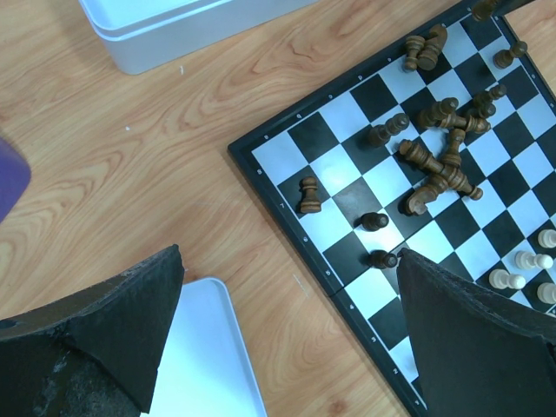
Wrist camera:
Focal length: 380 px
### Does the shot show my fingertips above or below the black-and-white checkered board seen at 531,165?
In the shot, the fingertips are below the black-and-white checkered board seen at 531,165.

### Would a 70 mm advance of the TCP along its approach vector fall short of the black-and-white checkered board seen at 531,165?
Yes.

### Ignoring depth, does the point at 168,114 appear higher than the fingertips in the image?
Yes.

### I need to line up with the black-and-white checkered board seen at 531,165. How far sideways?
About 21.4 cm to the right.

